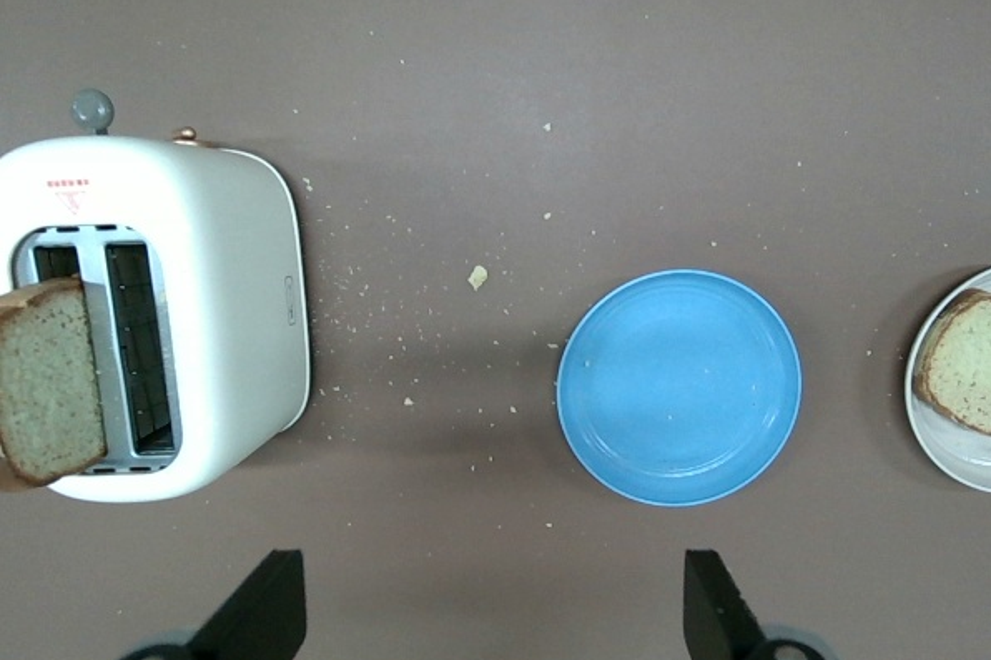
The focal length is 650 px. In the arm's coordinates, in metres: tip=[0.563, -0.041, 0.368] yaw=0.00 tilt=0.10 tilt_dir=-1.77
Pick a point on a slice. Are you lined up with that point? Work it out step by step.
Slice: at (50, 394)
Where the gripper would land: (534, 309)
Offset right in the image: about -0.258 m
Offset up in the image: about -0.008 m
Image right, in the arm's axes = (cos(yaw), sin(yaw)) = (cos(0.00), sin(0.00)) = (1.000, 0.000)
Image up, in the arm's axes = (-sin(yaw), cos(yaw)) = (0.000, 1.000)
Move = offset right * image right + offset up * image up = -0.258 * (1.000, 0.000) + (-0.008) * (0.000, 1.000) = (-0.258, -0.008) m
Goal = tip + move = (0.563, -0.041) + (-0.258, -0.008) = (0.305, -0.049) m
Length of the move = sqrt((-0.258)^2 + (-0.008)^2) = 0.258 m
Lined up (within 0.02 m)? 0.258 >= 0.02, so no
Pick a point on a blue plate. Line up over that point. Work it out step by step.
Blue plate: at (682, 371)
Where the gripper would land: (534, 309)
Offset right in the image: about 0.123 m
Offset up in the image: about -0.054 m
Image right, in the arm's axes = (cos(yaw), sin(yaw)) = (cos(0.00), sin(0.00)) = (1.000, 0.000)
Image up, in the arm's axes = (-sin(yaw), cos(yaw)) = (0.000, 1.000)
Move = offset right * image right + offset up * image up = 0.123 * (1.000, 0.000) + (-0.054) * (0.000, 1.000) = (0.123, -0.054) m
Goal = tip + move = (0.563, -0.041) + (0.123, -0.054) = (0.686, -0.095) m
Length of the move = sqrt(0.123^2 + (-0.054)^2) = 0.134 m
Already lined up (within 0.02 m)? 0.134 >= 0.02, so no
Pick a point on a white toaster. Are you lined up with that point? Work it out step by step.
White toaster: at (178, 230)
Where the gripper would land: (534, 309)
Offset right in the image: about -0.198 m
Offset up in the image: about 0.078 m
Image right, in the arm's axes = (cos(yaw), sin(yaw)) = (cos(0.00), sin(0.00)) = (1.000, 0.000)
Image up, in the arm's axes = (-sin(yaw), cos(yaw)) = (0.000, 1.000)
Move = offset right * image right + offset up * image up = -0.198 * (1.000, 0.000) + 0.078 * (0.000, 1.000) = (-0.198, 0.078) m
Goal = tip + move = (0.563, -0.041) + (-0.198, 0.078) = (0.365, 0.037) m
Length of the move = sqrt((-0.198)^2 + 0.078^2) = 0.213 m
Lined up (within 0.02 m)? 0.213 >= 0.02, so no
